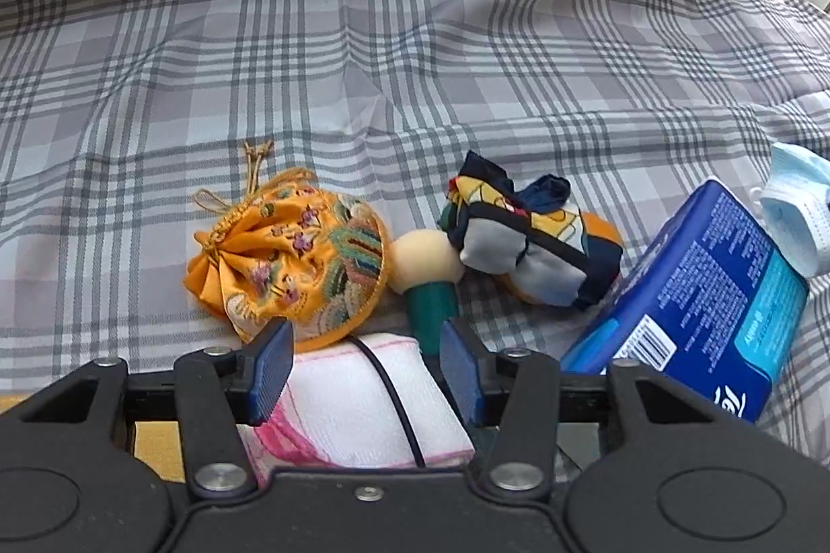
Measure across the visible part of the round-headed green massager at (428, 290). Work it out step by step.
Actual size ≈ 3.0 cm
Edges: (404, 302), (463, 274)
Apparent size = √((463 − 404)² + (302 − 274)²) = 65 px
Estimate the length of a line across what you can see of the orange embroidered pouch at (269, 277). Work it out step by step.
Actual size ≈ 7.4 cm
Edges: (236, 332), (324, 189)
Apparent size = √((324 − 236)² + (332 − 189)²) = 168 px
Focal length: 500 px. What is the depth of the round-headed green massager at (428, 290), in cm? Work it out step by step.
Distance = focal length × actual size ÷ apparent size = 500 × 3.0 ÷ 65 = 23.1 cm
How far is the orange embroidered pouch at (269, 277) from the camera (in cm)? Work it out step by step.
Distance = focal length × actual size ÷ apparent size = 500 × 7.4 ÷ 168 = 22.0 cm
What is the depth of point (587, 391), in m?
0.090
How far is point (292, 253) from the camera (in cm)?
20.1
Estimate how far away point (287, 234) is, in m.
0.202
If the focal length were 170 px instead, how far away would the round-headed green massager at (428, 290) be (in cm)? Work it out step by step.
Distance = focal length × actual size ÷ apparent size = 170 × 3.0 ÷ 65 = 7.8 cm
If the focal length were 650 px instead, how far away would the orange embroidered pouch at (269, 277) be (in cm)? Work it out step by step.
Distance = focal length × actual size ÷ apparent size = 650 × 7.4 ÷ 168 = 28.6 cm
